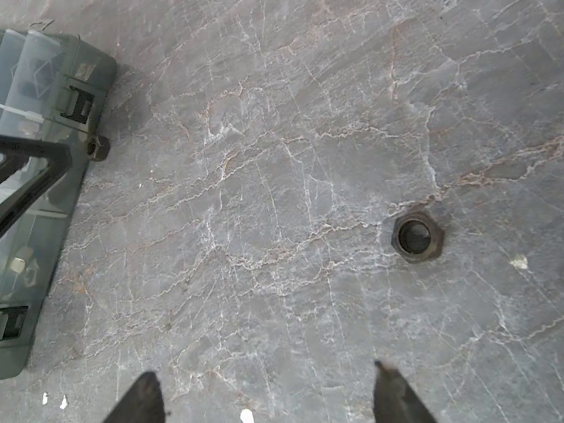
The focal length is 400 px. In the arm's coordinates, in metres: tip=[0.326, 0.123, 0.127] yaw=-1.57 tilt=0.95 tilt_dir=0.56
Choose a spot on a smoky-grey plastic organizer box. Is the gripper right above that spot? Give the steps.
Smoky-grey plastic organizer box: at (37, 80)
Spot straight below the gripper: (411, 345)
Error right in the image ≈ -0.313 m
Error up in the image ≈ 0.207 m
Image right, in the arm's axes = (cos(yaw), sin(yaw)) = (cos(-1.57), sin(-1.57)) = (0.001, -1.000)
Image up, in the arm's axes = (-sin(yaw), cos(yaw)) = (1.000, 0.001)
Move = error right · image right + error up · image up = -0.313 · (0.001, -1.000) + 0.207 · (1.000, 0.001) = (0.207, 0.313) m
Goal = tip + move = (0.326, 0.123) + (0.207, 0.313) = (0.533, 0.436) m
Distance to move = √(0.207² + 0.313²) = 0.375 m
Lined up (within 0.02 m)? 0.375 ≥ 0.02, so no
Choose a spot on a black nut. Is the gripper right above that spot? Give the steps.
Black nut: at (417, 234)
Spot straight below the gripper: (411, 345)
Error right in the image ≈ 0.010 m
Error up in the image ≈ 0.047 m
Image right, in the arm's axes = (cos(yaw), sin(yaw)) = (cos(-1.57), sin(-1.57)) = (0.001, -1.000)
Image up, in the arm's axes = (-sin(yaw), cos(yaw)) = (1.000, 0.001)
Move = error right · image right + error up · image up = 0.010 · (0.001, -1.000) + 0.047 · (1.000, 0.001) = (0.047, -0.010) m
Goal = tip + move = (0.326, 0.123) + (0.047, -0.010) = (0.373, 0.113) m
Distance to move = √(0.047² + (-0.010)²) = 0.048 m
Lined up (within 0.02 m)? 0.048 ≥ 0.02, so no
